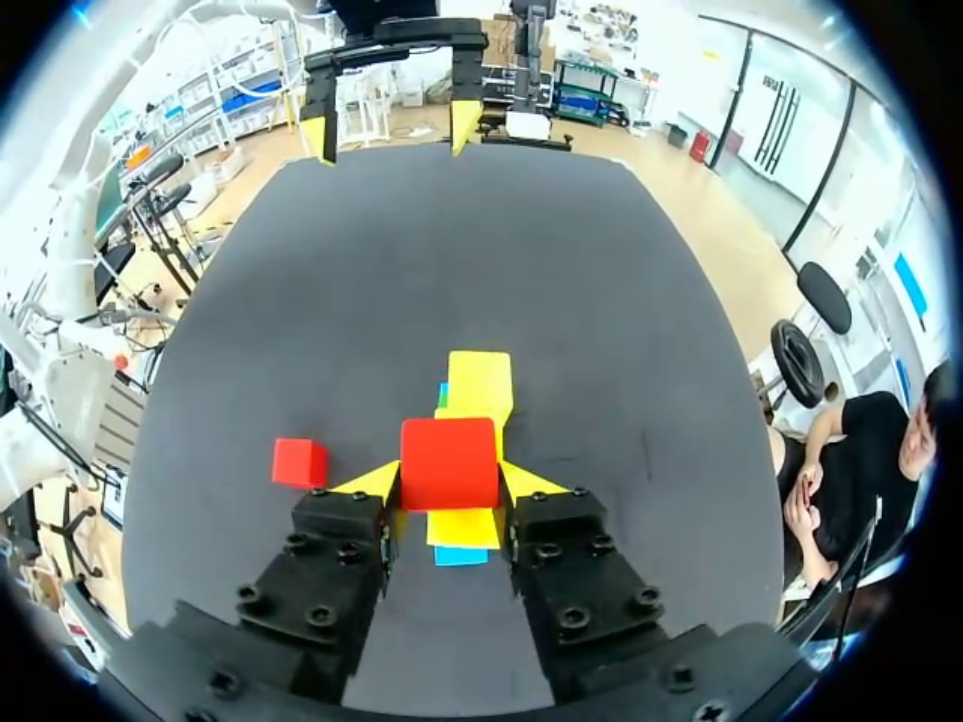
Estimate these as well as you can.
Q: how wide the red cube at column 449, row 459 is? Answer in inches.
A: 1.2 in.
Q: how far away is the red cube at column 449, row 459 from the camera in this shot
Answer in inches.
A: 3.8 in.
